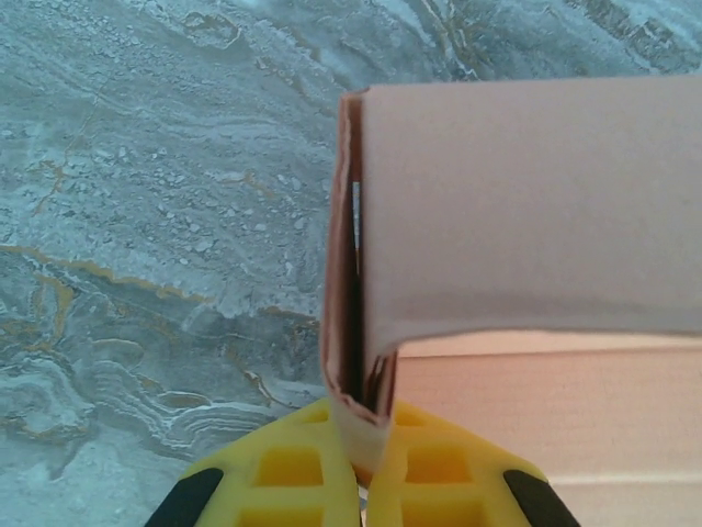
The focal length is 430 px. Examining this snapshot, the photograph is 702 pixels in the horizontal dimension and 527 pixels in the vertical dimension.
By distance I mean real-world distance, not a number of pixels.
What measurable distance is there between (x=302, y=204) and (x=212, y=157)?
1.56 inches

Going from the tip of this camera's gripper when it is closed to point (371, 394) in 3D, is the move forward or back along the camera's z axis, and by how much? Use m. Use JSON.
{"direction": "back", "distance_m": 0.029}

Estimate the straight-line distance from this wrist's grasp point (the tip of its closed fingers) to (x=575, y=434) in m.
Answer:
0.073

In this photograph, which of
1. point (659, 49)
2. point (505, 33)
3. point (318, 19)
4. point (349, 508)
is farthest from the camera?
point (659, 49)

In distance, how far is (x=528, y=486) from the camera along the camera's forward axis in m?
0.058

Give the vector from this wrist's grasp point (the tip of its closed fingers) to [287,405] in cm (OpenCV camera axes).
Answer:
(-2.7, 1.8, 6.7)

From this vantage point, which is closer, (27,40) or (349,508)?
(349,508)

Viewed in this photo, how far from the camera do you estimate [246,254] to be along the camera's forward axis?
0.166 m

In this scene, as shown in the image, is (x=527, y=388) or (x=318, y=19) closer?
(x=527, y=388)

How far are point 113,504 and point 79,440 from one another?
0.91 inches

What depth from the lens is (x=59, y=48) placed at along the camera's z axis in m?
0.159

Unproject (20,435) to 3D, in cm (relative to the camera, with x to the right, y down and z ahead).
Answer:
(-10.5, 5.3, 13.3)

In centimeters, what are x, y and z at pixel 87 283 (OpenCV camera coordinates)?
(-9.3, 0.7, 14.7)

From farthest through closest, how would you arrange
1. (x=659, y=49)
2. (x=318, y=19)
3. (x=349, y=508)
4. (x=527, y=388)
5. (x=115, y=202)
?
(x=659, y=49) > (x=318, y=19) > (x=115, y=202) > (x=527, y=388) > (x=349, y=508)

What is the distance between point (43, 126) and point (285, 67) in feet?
0.314

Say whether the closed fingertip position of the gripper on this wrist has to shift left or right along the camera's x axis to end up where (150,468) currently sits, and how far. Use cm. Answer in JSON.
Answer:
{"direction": "left", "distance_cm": 7.0}

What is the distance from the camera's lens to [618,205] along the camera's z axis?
0.065 metres

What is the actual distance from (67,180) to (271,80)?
89mm

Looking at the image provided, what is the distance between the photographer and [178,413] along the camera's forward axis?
0.486 feet

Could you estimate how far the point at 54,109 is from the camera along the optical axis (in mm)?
154

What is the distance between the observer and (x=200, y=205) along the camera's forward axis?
0.164 meters

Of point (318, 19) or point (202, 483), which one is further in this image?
point (318, 19)

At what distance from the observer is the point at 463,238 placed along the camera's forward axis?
0.062m

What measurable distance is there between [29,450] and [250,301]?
0.082 meters

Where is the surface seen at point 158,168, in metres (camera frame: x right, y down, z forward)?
(-0.075, -0.036, 0.162)

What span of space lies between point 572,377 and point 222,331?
119mm

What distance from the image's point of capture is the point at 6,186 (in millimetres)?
145
